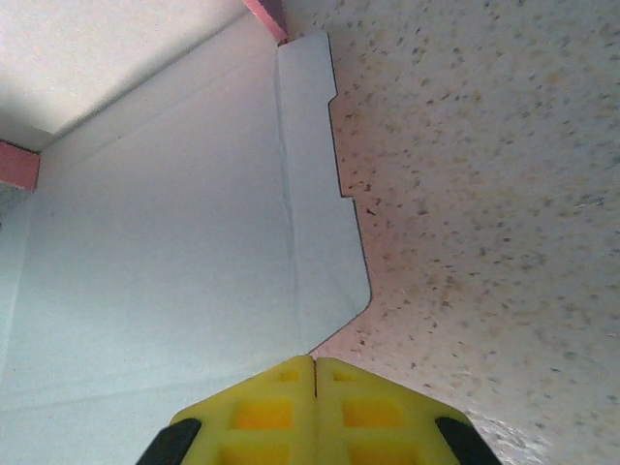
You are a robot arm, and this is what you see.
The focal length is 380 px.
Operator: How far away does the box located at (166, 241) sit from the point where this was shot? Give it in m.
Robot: About 0.185 m from the camera.
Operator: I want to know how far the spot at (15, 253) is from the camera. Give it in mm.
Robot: It's about 252 mm away.
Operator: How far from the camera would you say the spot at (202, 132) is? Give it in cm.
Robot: 18.5 cm or so.
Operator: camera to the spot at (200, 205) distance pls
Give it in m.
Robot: 0.178 m from the camera.
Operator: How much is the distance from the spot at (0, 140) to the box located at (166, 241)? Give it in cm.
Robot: roughly 15.7 cm
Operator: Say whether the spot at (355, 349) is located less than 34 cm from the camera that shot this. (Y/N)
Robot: Y
